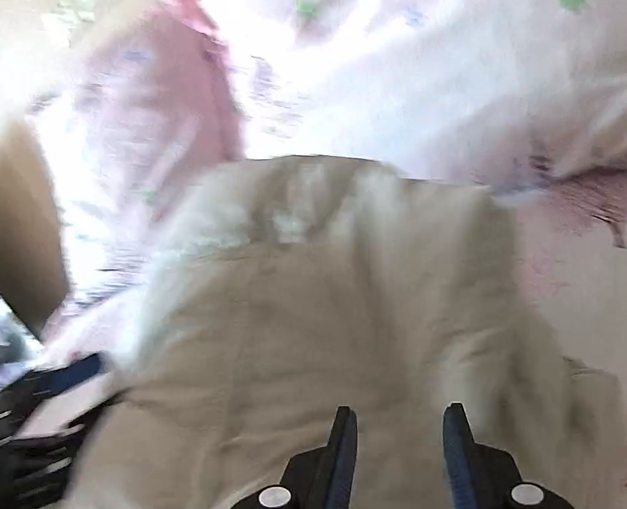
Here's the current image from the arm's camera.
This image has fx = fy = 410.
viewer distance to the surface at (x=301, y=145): 45cm
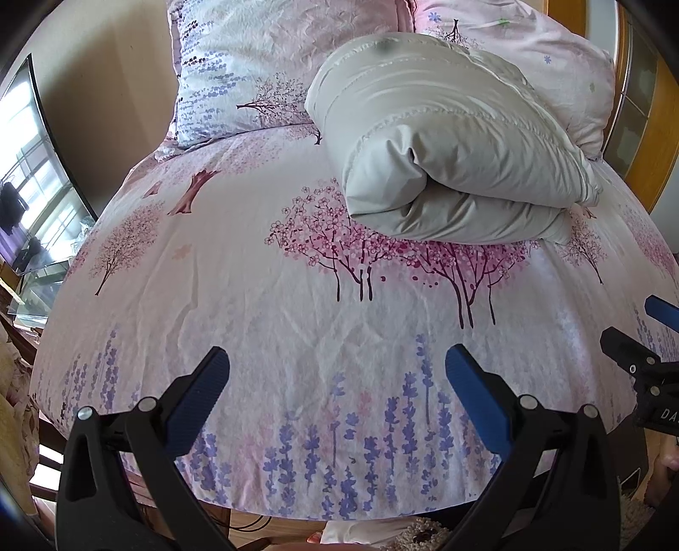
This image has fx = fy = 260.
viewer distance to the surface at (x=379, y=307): 18cm
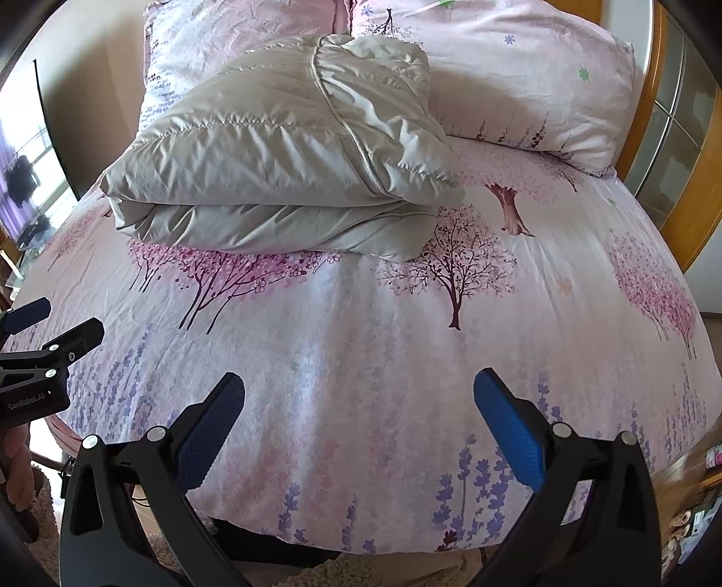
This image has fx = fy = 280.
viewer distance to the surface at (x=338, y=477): 13cm
